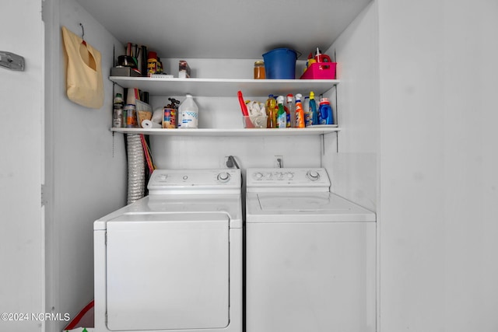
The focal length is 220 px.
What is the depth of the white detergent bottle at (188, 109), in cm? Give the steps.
Opposite edges: (188, 94), (188, 128)
Actual size ≈ 27.2 cm
Size in the image = 128 - 94 = 34 px
Depth = focal length × actual size / size in the image = 220 × 27.2 / 34 = 176.0 cm
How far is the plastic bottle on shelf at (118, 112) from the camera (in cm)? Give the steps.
Opposite edges: (118, 93), (117, 127)
Actual size ≈ 25.8 cm
Size in the image = √((118 - 117)² + (127 - 93)²) = 34 px
Depth = focal length × actual size / size in the image = 220 × 25.8 / 34 = 166.9 cm
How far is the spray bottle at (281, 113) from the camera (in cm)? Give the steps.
Opposite edges: (281, 95), (281, 128)
Actual size ≈ 26.1 cm
Size in the image = 128 - 95 = 33 px
Depth = focal length × actual size / size in the image = 220 × 26.1 / 33 = 174.0 cm
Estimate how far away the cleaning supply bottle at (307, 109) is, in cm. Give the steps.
Opposite edges: (305, 96), (309, 125)
Actual size ≈ 24.8 cm
Size in the image = √((309 - 305)² + (125 - 96)²) = 29 px
Depth = focal length × actual size / size in the image = 220 × 24.8 / 29 = 188.1 cm
